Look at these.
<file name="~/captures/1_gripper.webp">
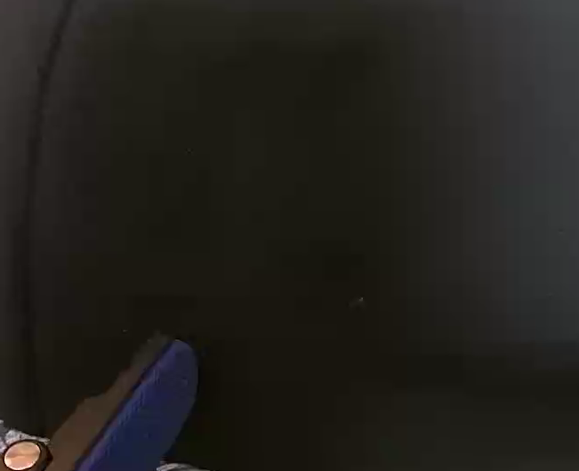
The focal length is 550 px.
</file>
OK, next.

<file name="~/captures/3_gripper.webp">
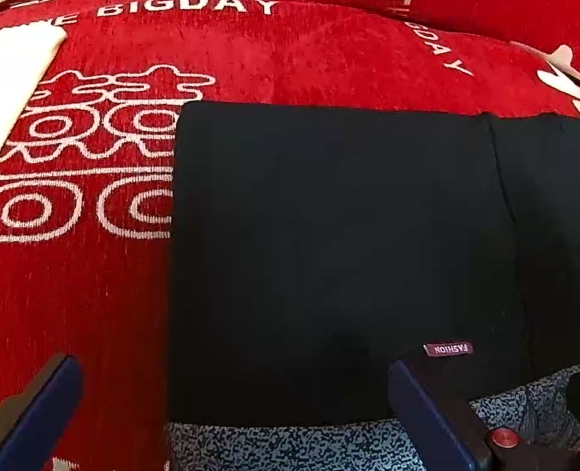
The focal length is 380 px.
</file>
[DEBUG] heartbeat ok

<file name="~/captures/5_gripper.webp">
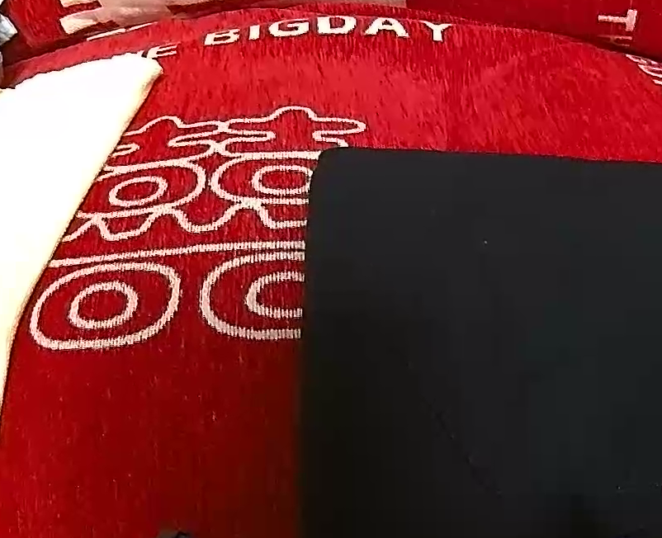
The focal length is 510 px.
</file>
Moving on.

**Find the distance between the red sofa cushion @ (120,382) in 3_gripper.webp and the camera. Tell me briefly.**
6.7 inches.

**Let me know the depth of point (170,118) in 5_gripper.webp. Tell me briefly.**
12.4 inches, roughly.

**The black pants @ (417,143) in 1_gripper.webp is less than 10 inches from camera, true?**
yes

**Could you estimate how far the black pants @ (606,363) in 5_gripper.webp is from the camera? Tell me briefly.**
4.9 inches or so.

